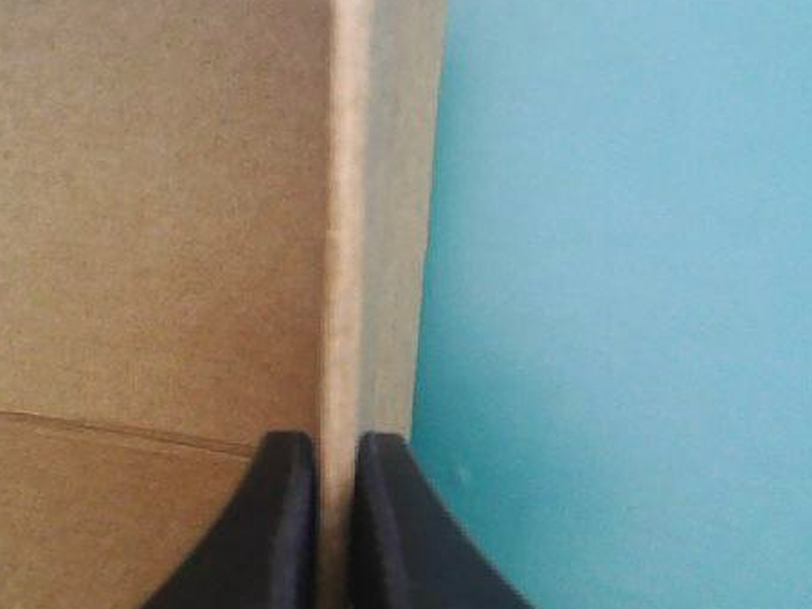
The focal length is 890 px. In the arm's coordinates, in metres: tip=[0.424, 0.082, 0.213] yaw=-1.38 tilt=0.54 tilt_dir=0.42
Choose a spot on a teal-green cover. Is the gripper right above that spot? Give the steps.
Teal-green cover: pixel (650, 231)
Going straight down, the gripper lands at: (388, 451)
Offset right in the picture ≈ 0.072 m
Offset up in the picture ≈ 0.062 m
Picture right, in the arm's axes = (cos(yaw), sin(yaw)) = (cos(-1.38), sin(-1.38)) = (0.190, -0.982)
Picture up, in the arm's axes = (-sin(yaw), cos(yaw)) = (0.982, 0.190)
Move = offset right × picture right + offset up × picture up = 0.072 × (0.190, -0.982) + 0.062 × (0.982, 0.190) = (0.075, -0.059) m
Target = tip + move = (0.424, 0.082) + (0.075, -0.059) = (0.499, 0.023) m
Length of the move = √(0.075² + (-0.059)²) = 0.095 m
Lined up (within 0.02 m)? 0.095 ≥ 0.02, so no
